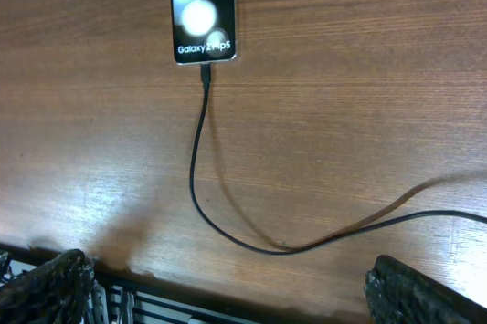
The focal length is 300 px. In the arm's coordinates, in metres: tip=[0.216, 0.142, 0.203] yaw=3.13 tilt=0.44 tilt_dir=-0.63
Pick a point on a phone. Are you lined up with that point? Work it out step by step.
Phone: pixel (203, 13)
Spot straight below the gripper: (311, 159)
Error right in the picture ≈ -0.111 m
Error up in the picture ≈ 0.143 m
Picture right, in the arm's axes = (cos(yaw), sin(yaw)) = (cos(3.13), sin(3.13)) = (-1.000, 0.012)
Picture up, in the arm's axes = (-sin(yaw), cos(yaw)) = (-0.012, -1.000)
Move = error right * picture right + error up * picture up = -0.111 * (-1.000, 0.012) + 0.143 * (-0.012, -1.000) = (0.109, -0.144) m
New position = tip + move = (0.216, 0.142) + (0.109, -0.144) = (0.325, -0.002) m
Distance to move = sqrt(0.109^2 + (-0.144)^2) = 0.181 m
Lined up (within 0.02 m)? 0.181 >= 0.02, so no
